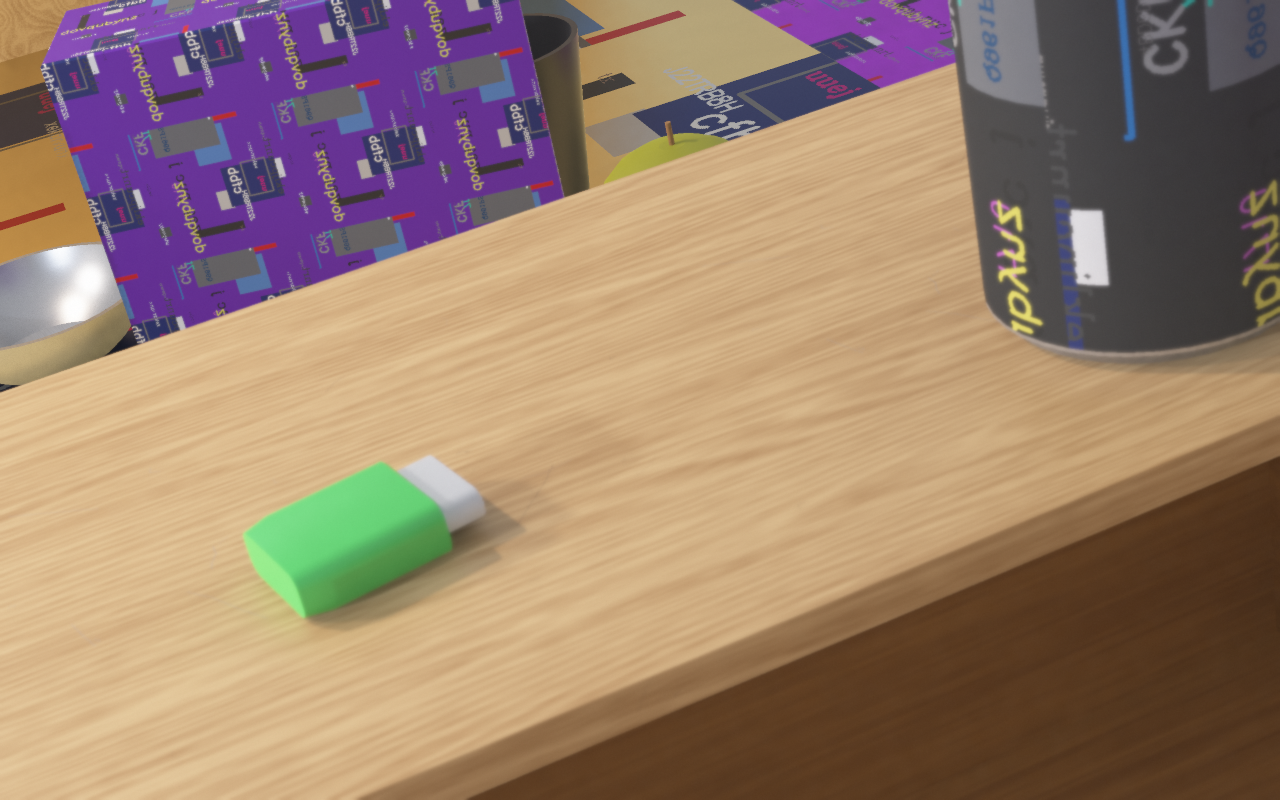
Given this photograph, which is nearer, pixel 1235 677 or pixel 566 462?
pixel 566 462

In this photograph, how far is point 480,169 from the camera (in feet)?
2.380

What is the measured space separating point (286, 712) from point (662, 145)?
51.5 cm

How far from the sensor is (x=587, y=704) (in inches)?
14.64

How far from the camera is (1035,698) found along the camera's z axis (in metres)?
0.580

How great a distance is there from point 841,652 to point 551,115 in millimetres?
464

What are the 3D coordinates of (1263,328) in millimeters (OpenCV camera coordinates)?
(133, -15, 433)

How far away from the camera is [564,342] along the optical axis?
50.0 centimetres

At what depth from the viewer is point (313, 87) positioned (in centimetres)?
70.4

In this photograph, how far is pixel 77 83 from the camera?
0.694 meters

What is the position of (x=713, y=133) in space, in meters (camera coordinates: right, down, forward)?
(0.039, -0.140, 1.067)

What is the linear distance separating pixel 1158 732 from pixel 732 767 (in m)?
0.127

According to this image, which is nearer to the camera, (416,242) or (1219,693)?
(1219,693)

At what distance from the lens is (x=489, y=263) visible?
0.549 meters

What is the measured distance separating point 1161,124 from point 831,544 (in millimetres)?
107

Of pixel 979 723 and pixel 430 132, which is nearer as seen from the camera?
pixel 979 723

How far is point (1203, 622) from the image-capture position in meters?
0.594
